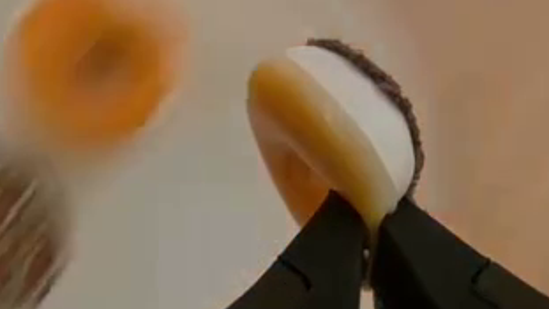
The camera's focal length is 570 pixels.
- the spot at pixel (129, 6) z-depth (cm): 14.9
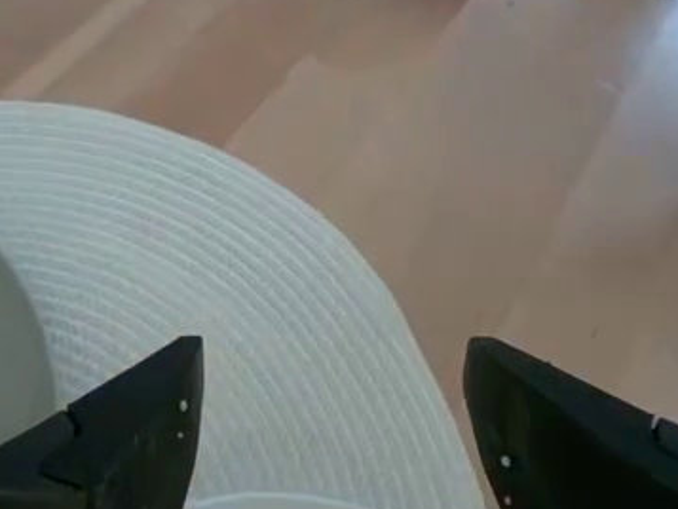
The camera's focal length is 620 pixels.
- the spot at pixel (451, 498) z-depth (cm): 22.1
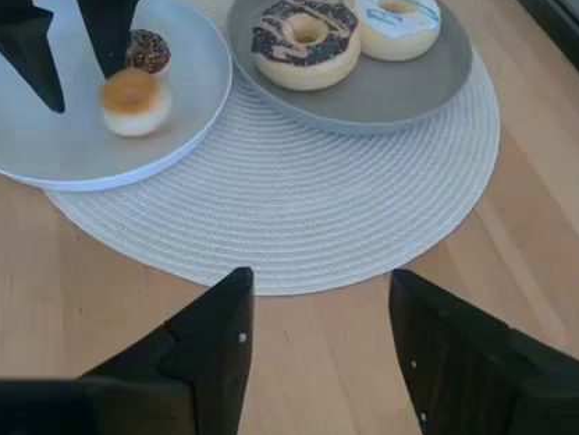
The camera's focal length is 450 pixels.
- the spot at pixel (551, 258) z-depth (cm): 29.4
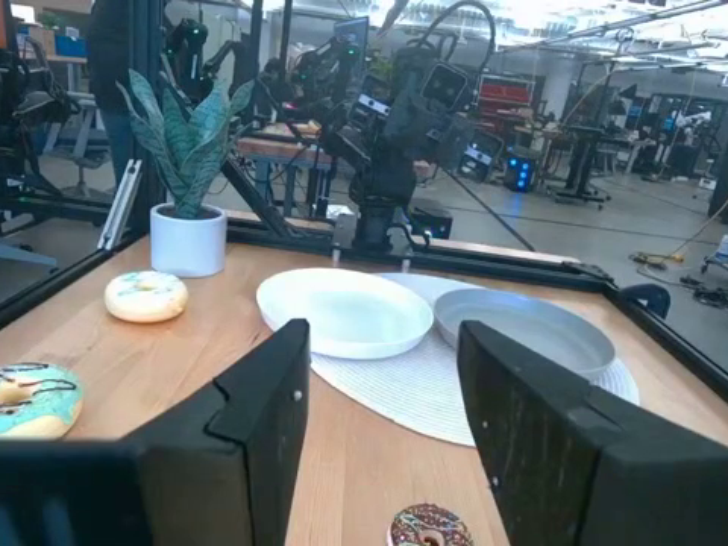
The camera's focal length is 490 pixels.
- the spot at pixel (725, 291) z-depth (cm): 361.6
